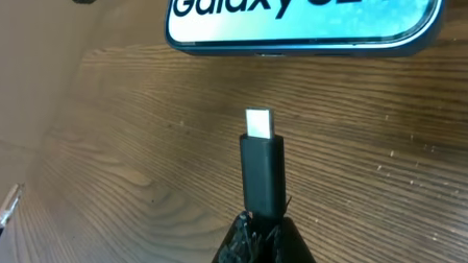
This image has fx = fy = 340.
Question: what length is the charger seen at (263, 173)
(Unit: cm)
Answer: 2.8 cm.

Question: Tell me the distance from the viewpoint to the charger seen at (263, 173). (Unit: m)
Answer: 0.085 m.

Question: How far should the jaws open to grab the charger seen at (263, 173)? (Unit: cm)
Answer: 1.1 cm.

